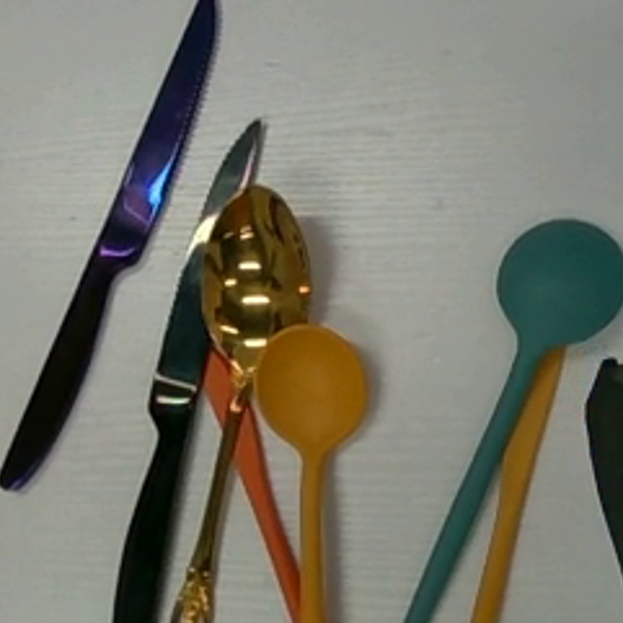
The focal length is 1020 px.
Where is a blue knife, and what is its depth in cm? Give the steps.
Position in the image: (151, 169)
Edges: (19, 486), (217, 14)
Size in the image = √((217 - 19)² + (486 - 14)²) = 512 px
Physical size ≈ 20.1 cm
Distance = focal length · physical size / size in the image = 1020 · 20.1 / 512 = 40.0 cm
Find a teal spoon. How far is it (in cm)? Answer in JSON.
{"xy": [564, 272], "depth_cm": 33.4}
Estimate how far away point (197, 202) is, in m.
0.39
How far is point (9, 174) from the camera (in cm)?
42.6
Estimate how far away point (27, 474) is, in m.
0.40
